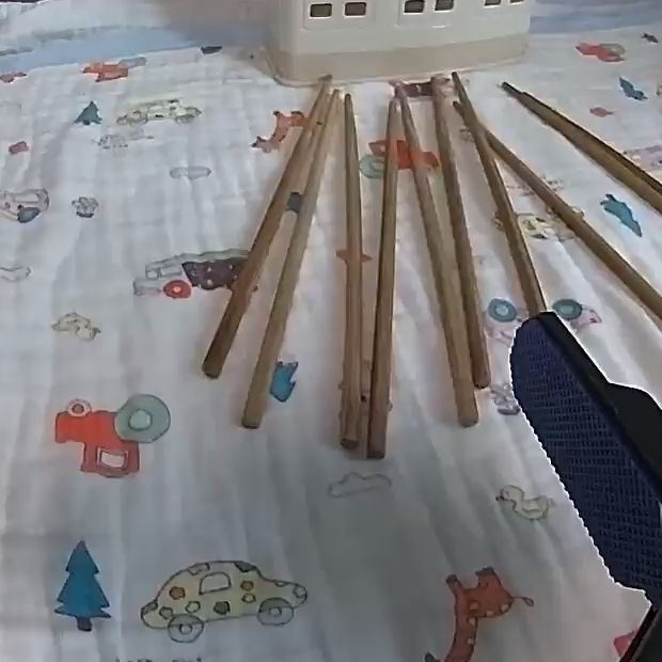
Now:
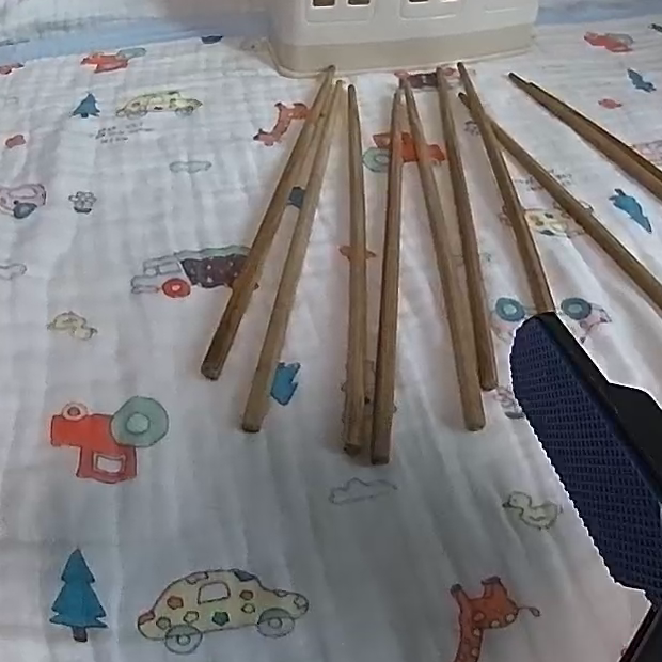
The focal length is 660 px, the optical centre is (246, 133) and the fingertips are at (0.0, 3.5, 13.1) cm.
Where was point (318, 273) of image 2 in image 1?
[316, 276]
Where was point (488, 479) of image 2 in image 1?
[482, 474]
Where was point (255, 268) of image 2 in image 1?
[255, 271]
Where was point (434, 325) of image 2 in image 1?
[429, 326]
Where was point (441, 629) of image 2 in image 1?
[437, 619]
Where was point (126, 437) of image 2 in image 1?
[129, 433]
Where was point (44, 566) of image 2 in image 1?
[49, 558]
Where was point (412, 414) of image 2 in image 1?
[408, 412]
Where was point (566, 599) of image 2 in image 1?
[559, 589]
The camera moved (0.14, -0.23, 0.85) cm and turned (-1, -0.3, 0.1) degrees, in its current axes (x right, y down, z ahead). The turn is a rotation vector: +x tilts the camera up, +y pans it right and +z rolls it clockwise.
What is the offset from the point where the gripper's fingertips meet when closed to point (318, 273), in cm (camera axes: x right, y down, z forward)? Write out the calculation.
Same point in image 1: (316, 276)
Lens distortion: small
With the camera's turn undone = (316, 276) rotated by (1, 0.3, -0.1) degrees = (319, 264)
Parallax in y = 264 − 273 = -9 px, too small to triangulate
Depth ≈ 28.0 cm
Right of the camera ≈ 3.1 cm
Down from the camera ≈ 6.1 cm
From the fingertips = (right, down, depth) − fingertips = (3.1, 6.1, 28.0) − (0.0, 3.5, 13.1) = (3.1, 2.6, 14.9) cm
Would closing now pinch that exact spot? no
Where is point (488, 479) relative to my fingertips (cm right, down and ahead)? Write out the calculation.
Same point in image 1: (482, 474)
Lens distortion: too large to triangulate
Depth ≈ 19.3 cm
Right of the camera ≈ 8.3 cm
Down from the camera ≈ 11.9 cm
From the fingertips = (right, down, depth) − fingertips = (8.3, 11.9, 19.3) − (0.0, 3.5, 13.1) = (8.3, 8.4, 6.2) cm
Would closing now pinch that exact spot? no
